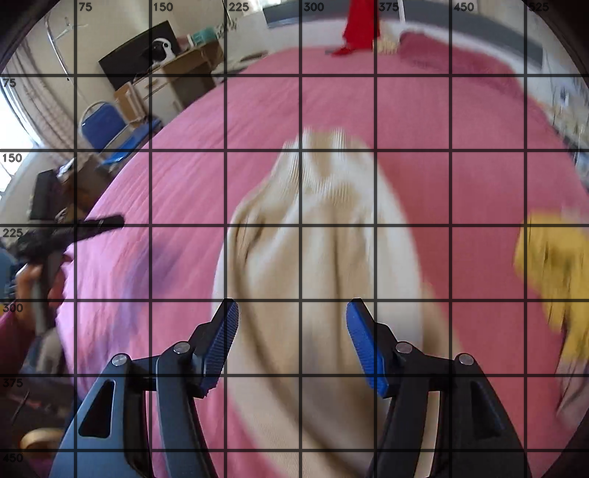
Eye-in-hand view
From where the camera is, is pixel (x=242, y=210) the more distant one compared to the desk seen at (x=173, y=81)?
Nope

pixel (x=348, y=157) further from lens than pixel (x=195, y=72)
Nope

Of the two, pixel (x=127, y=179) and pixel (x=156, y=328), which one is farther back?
Pixel (x=127, y=179)

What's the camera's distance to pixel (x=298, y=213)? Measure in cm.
30.1 cm

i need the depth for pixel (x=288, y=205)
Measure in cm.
32.2 cm

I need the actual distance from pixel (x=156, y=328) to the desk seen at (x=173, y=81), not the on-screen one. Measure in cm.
208.3 cm

